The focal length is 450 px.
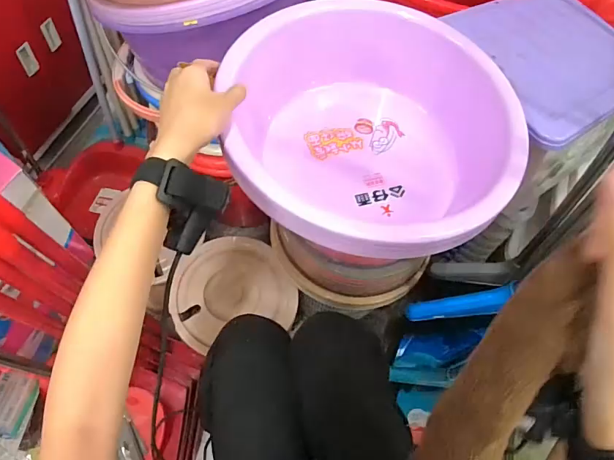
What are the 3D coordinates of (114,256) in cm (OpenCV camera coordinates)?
(-13.5, 1.7, 29.6)

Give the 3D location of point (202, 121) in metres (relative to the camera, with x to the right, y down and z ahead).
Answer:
(-0.082, -0.089, 0.346)

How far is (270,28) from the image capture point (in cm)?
46.7

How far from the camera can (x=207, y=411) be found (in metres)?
0.532

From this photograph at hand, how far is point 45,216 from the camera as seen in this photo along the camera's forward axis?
1.991 feet

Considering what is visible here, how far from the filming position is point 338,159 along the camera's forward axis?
0.535 meters

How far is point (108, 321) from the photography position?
0.282m

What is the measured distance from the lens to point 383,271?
26.25 inches

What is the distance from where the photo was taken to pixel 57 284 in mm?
426

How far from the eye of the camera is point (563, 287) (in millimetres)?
203

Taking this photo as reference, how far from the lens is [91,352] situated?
10.55 inches
